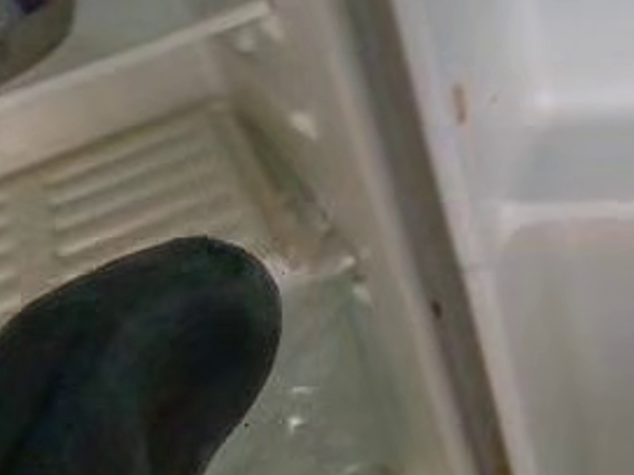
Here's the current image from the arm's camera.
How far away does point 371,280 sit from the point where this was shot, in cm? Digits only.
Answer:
57.6
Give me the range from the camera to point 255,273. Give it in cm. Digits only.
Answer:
10.1
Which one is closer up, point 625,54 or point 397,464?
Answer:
point 625,54
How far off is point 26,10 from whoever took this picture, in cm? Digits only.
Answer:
50.6
